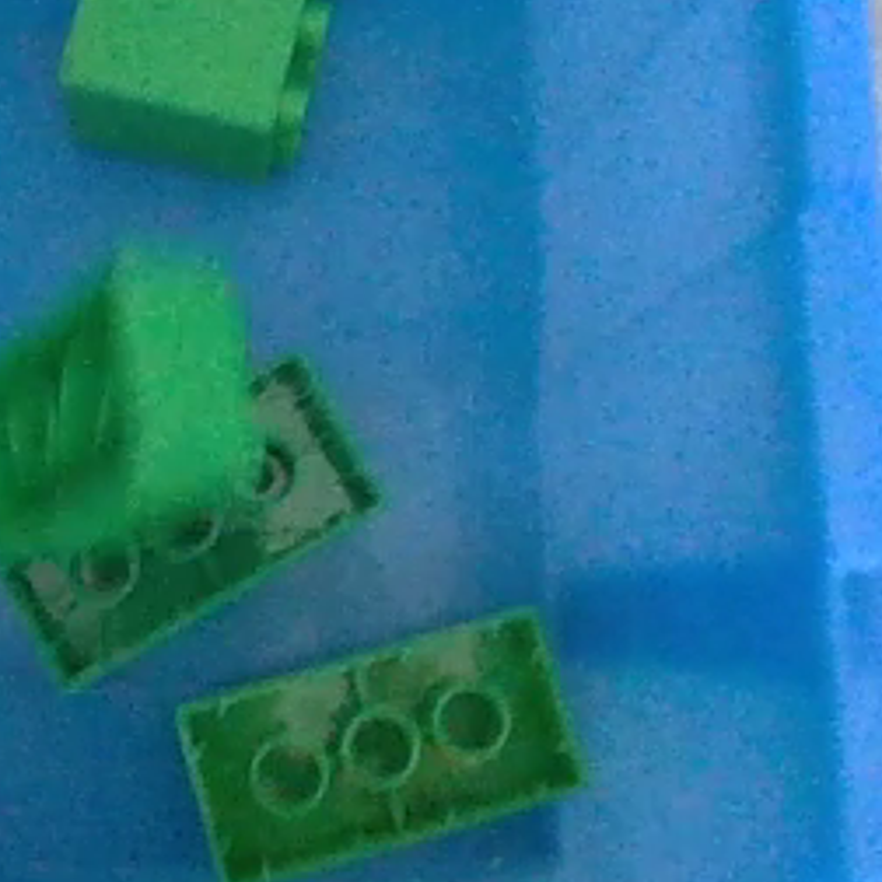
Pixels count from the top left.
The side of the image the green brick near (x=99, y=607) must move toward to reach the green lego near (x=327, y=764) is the right.
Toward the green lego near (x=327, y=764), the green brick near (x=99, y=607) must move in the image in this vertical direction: down.
